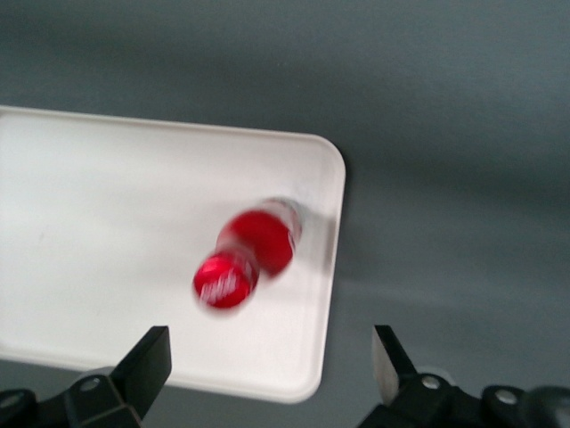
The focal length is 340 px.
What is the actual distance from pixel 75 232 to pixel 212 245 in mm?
150

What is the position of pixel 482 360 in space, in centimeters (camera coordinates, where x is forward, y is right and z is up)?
(34.2, 19.4, -14.7)

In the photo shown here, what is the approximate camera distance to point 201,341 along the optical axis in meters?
0.363

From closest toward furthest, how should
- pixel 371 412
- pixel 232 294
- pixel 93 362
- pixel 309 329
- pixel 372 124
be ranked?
pixel 371 412
pixel 232 294
pixel 372 124
pixel 309 329
pixel 93 362

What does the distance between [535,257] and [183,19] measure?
1.352 feet

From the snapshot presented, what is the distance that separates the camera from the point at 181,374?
36.8 cm

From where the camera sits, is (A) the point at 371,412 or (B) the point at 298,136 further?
(B) the point at 298,136

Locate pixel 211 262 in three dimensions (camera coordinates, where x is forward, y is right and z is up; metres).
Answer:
(0.204, -0.046, -0.028)

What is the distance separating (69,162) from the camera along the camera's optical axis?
0.355 m

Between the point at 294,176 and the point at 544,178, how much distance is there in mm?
236

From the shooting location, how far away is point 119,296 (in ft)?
1.198

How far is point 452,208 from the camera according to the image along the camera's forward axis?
33.0 cm

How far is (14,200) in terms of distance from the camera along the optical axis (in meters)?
0.364

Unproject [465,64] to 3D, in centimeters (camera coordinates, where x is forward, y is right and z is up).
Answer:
(31.6, 16.4, 13.9)

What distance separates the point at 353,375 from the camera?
1.163 ft

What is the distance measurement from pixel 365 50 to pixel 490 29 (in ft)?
0.373

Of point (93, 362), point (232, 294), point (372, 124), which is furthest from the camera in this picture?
point (93, 362)

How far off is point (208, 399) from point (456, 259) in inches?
11.76

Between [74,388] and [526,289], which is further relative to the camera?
[526,289]

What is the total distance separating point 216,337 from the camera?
361 mm

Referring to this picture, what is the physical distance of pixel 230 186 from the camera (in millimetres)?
344

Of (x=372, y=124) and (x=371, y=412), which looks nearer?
(x=371, y=412)

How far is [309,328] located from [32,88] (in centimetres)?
37.8
